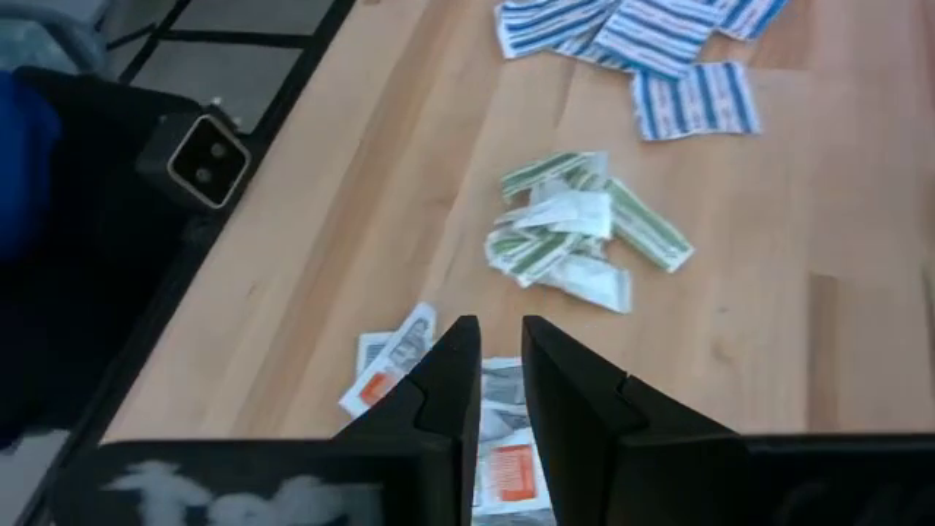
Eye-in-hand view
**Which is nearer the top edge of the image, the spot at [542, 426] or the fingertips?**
The fingertips are closer to the top edge than the spot at [542, 426].

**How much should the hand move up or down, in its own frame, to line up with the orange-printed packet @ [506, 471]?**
Go 3.6 in down.

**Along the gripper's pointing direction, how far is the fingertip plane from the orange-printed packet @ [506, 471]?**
2.1 in along the approach axis.

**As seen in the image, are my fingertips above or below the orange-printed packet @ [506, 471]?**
The fingertips appear above the orange-printed packet @ [506, 471] in the image.

